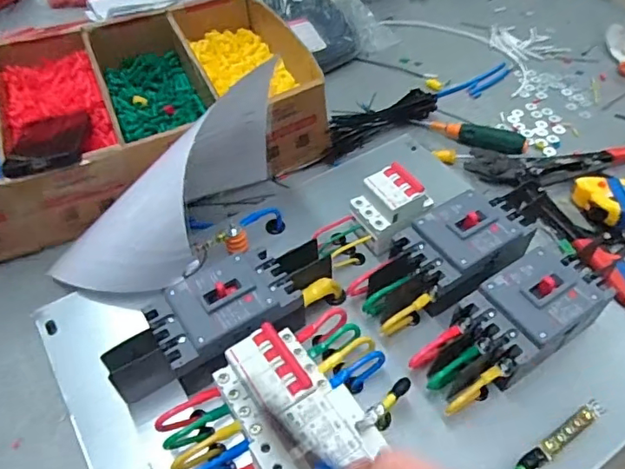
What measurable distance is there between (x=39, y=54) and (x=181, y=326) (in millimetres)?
553

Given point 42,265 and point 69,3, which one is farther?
point 69,3

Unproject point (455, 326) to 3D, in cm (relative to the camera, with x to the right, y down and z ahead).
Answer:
(13.3, 8.6, 49.1)

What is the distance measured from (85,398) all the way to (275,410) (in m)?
0.198

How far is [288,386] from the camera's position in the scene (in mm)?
413

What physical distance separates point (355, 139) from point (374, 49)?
0.283 meters

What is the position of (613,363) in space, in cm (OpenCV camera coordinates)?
(28.7, 12.3, 50.3)

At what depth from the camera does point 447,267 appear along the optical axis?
0.505 metres

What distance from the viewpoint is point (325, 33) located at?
0.913m

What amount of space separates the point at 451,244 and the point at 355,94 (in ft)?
1.348

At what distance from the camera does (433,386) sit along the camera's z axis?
0.468 m

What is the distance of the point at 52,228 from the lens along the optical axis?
0.610 metres

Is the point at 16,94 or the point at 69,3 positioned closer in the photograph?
the point at 16,94

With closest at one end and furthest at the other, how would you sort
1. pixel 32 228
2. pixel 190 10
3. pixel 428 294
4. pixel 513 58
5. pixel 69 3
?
1. pixel 428 294
2. pixel 32 228
3. pixel 190 10
4. pixel 513 58
5. pixel 69 3

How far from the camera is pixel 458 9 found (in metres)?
1.071

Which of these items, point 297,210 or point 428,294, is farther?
point 297,210

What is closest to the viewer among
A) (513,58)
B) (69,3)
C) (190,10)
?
(190,10)

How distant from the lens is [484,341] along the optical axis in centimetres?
47.1

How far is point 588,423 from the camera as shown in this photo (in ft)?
1.474

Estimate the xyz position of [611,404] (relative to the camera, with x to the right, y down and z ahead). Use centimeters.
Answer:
(26.8, 15.2, 47.3)

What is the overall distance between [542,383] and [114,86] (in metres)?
0.689

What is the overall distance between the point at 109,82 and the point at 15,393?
0.481m

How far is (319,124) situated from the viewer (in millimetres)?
689
